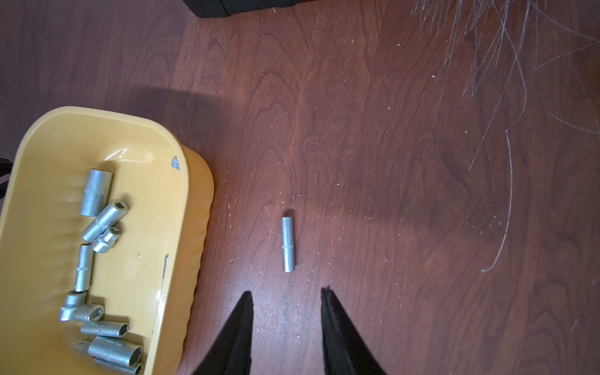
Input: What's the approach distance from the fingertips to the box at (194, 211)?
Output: 3.2 in
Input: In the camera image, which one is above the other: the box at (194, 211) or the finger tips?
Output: the box at (194, 211)
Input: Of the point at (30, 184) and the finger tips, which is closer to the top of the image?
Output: the point at (30, 184)
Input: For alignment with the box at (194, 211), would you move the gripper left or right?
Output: left
